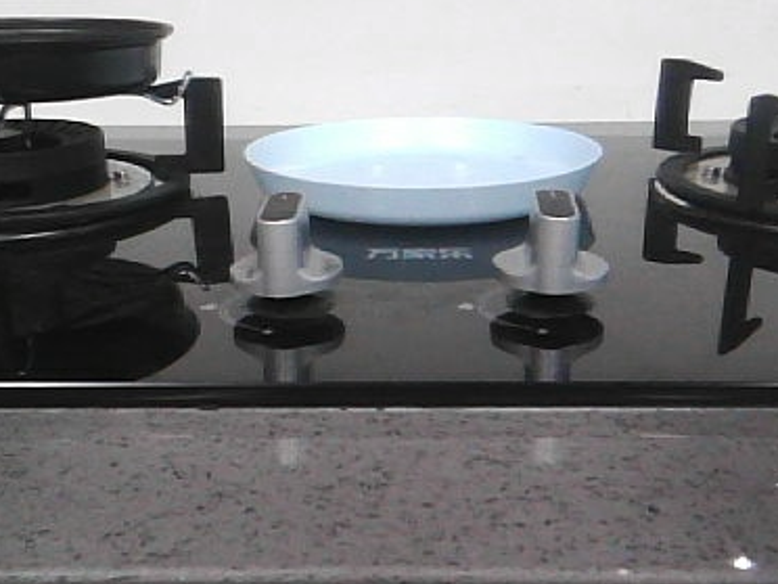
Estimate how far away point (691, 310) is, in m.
0.835
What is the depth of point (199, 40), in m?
0.770
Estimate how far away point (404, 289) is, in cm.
84.1
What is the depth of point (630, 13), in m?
0.756
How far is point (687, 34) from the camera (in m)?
0.761
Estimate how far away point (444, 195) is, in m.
0.454
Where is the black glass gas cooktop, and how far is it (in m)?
(417, 317), 0.848 m
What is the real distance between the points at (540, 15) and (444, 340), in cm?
26.1
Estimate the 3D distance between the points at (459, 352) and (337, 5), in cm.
28.7
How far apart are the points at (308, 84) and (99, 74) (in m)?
0.334
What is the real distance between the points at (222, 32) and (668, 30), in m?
0.330
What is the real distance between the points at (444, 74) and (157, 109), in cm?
22.1
